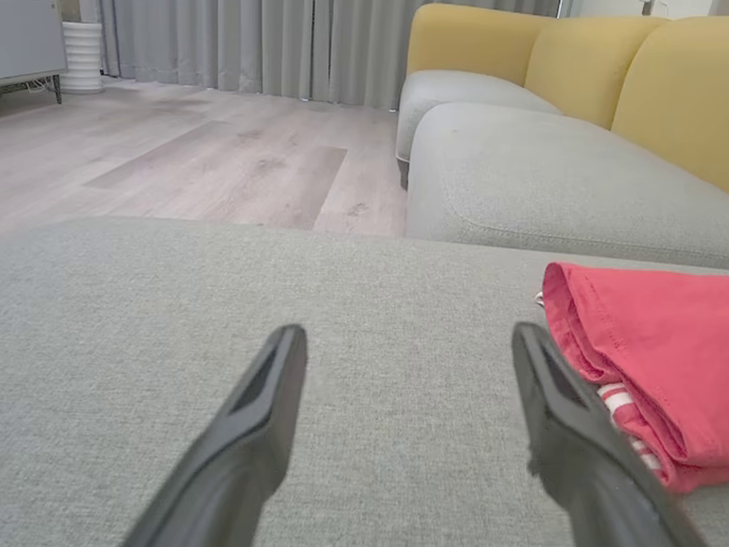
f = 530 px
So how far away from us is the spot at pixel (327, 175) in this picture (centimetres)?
The spot at pixel (327, 175) sits about 199.9 cm away.
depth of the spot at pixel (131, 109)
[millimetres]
I'd say 2781 mm.
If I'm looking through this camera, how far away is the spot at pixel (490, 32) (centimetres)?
Around 262.2 cm.
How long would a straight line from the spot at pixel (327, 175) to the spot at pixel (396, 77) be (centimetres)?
approx 185.8 cm
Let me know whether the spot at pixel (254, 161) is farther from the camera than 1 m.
yes
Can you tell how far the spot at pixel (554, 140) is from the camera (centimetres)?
Its depth is about 103.5 cm.
